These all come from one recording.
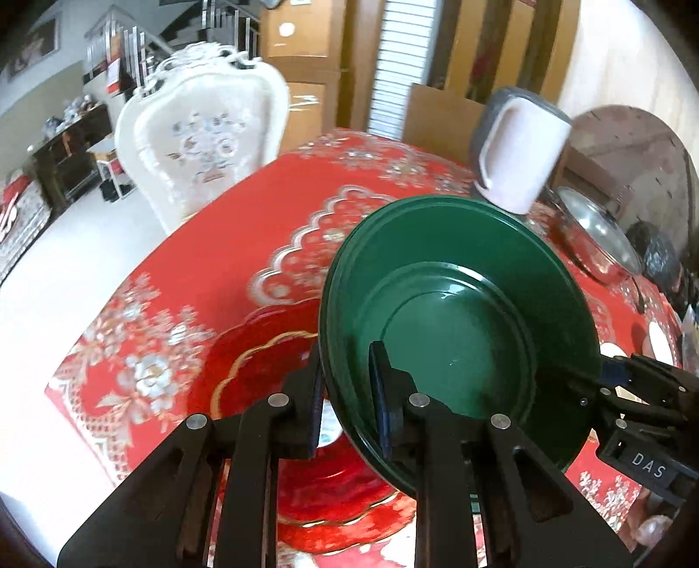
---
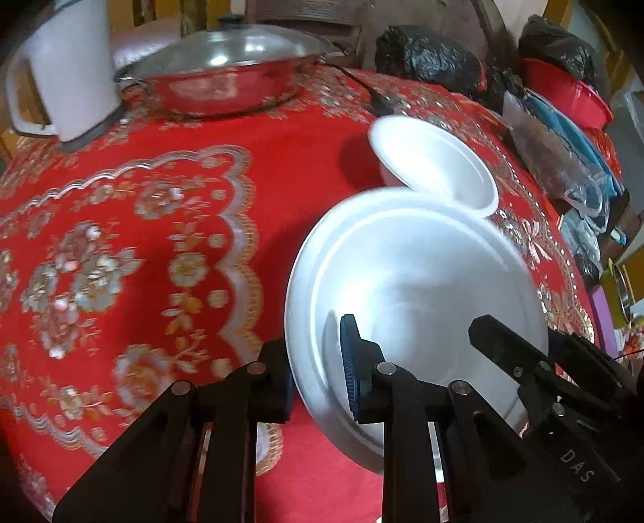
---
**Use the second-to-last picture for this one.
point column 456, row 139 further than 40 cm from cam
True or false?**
true

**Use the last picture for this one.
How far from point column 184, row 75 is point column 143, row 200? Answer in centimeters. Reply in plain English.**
The real-world distance between point column 143, row 200 and point column 184, row 75 is approximately 12.5 cm.

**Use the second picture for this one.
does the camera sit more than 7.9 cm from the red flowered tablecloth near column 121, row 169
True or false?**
true

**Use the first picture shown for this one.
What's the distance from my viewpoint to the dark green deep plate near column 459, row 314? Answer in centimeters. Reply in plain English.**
From where the picture was taken, the dark green deep plate near column 459, row 314 is about 17.6 cm away.

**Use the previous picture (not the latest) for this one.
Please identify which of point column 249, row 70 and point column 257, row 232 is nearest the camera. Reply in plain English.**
Checking point column 249, row 70 against point column 257, row 232, the one with less depth is point column 257, row 232.

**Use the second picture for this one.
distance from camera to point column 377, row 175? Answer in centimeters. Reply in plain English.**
Relative to the camera, point column 377, row 175 sits at a depth of 22.6 cm.

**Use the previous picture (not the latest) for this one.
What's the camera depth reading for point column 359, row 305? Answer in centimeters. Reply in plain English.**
The photo places point column 359, row 305 at a depth of 15.4 cm.

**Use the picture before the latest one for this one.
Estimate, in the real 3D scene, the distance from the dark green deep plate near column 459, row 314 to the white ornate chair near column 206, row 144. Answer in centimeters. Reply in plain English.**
A string stretched from the dark green deep plate near column 459, row 314 to the white ornate chair near column 206, row 144 would measure 71.9 cm.

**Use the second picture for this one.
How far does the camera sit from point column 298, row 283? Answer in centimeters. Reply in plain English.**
The depth of point column 298, row 283 is 10.6 cm.

